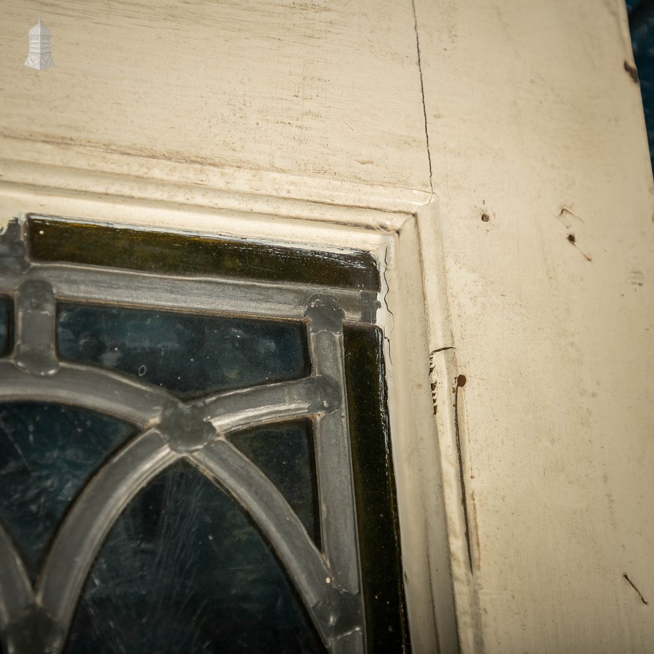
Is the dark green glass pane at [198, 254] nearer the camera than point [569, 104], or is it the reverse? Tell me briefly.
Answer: Looks like the dark green glass pane at [198, 254].
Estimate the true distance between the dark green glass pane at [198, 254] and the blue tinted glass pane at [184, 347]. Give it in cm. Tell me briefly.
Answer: Close to 3.4 cm.
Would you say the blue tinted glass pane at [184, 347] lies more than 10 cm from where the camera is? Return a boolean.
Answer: True
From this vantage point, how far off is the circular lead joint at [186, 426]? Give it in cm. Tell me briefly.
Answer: Somewhere near 26.5 cm.
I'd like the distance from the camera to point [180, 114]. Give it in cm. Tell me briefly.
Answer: Looks like 28.4 cm.
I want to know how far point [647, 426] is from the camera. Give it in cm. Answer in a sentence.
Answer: The depth is 30.4 cm.
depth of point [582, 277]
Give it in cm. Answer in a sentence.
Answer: It's 31.4 cm away.
